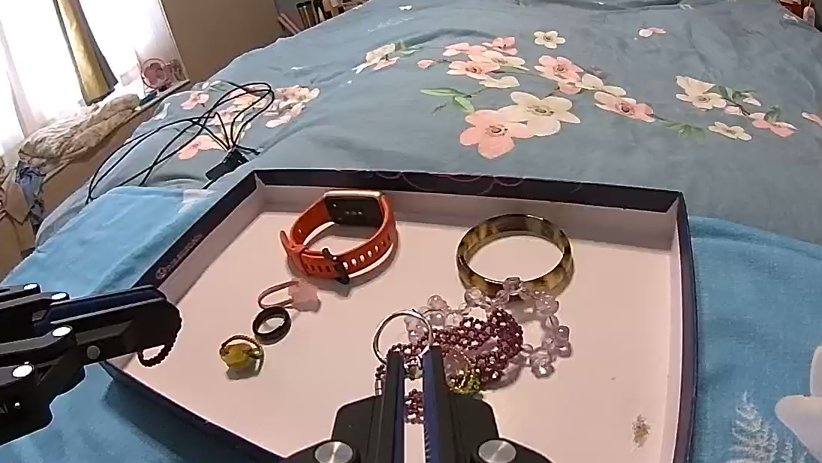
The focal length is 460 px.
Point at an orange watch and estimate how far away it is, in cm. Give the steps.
Location: (341, 207)
Endpoints: (295, 267), (389, 201)
Apparent size = √((389 − 295)² + (267 − 201)²) = 115 px
Real size ≈ 6.8 cm
Depth = focal length × real size / apparent size = 460 × 6.8 / 115 = 27.2 cm
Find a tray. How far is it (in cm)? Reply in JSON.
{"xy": [630, 295], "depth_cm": 20.8}
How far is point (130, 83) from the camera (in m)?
2.199
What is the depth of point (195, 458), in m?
0.185
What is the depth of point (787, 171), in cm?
37.6
